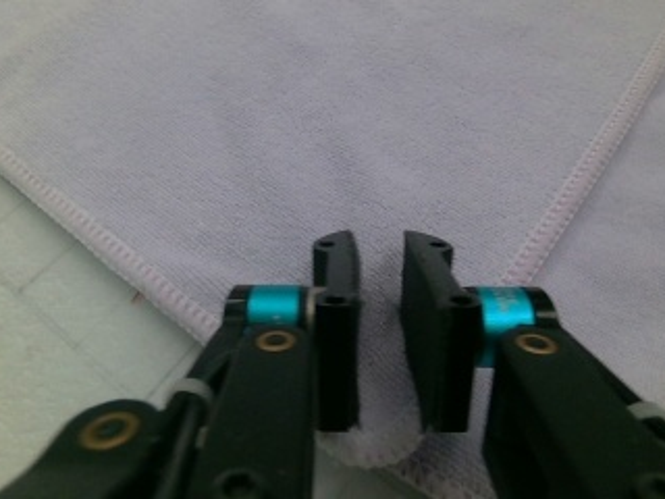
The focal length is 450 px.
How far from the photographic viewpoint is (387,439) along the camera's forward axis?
0.279ft

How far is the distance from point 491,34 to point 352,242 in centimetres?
11.6

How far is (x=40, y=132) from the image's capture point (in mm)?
142

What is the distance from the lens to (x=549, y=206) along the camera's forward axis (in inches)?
4.52

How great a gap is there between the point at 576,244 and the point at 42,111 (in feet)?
0.542

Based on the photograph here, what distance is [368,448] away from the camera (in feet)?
0.276

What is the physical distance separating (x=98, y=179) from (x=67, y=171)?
0.014 m

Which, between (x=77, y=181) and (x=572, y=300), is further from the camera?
(x=77, y=181)

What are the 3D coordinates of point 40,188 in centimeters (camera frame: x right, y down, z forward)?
(-8.6, -1.8, 13.2)

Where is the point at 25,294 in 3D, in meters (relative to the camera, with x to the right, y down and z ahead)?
(-0.080, 0.012, 0.117)

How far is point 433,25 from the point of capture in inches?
6.52

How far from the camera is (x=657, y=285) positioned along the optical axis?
100 mm

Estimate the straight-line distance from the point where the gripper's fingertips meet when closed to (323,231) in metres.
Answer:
0.017

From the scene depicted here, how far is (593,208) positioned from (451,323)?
6.8cm

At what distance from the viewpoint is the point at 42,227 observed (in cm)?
12.7

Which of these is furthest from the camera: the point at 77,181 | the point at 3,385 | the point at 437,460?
the point at 77,181

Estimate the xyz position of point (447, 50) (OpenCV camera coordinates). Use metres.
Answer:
(0.041, -0.071, 0.160)

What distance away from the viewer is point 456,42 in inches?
6.36

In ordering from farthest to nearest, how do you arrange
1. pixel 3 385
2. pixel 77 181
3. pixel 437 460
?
pixel 77 181 → pixel 3 385 → pixel 437 460

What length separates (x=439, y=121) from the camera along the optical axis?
5.41 inches

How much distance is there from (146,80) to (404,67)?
8.7 centimetres

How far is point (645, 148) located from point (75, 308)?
163 millimetres

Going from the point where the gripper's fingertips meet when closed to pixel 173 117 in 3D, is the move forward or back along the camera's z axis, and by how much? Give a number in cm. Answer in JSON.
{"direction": "forward", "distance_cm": 2.4}

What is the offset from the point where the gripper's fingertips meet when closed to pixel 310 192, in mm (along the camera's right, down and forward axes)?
(-16, -22, 5)

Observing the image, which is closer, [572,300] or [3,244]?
[572,300]

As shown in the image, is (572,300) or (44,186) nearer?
(572,300)

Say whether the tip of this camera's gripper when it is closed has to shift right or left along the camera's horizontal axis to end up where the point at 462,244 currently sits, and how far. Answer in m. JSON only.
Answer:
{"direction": "right", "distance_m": 0.021}
